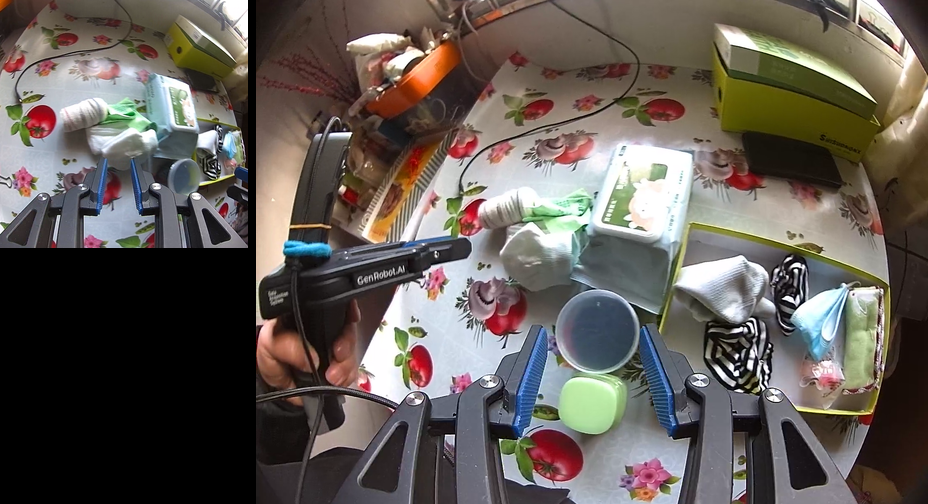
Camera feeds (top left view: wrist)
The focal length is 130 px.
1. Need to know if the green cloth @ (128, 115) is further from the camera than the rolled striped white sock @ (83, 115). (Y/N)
Y
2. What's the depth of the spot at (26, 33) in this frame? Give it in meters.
roughly 0.211m
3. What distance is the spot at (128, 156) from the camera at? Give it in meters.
roughly 0.196m
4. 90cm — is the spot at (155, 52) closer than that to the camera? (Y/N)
Y
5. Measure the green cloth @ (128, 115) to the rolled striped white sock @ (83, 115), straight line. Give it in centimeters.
roughly 8.1cm
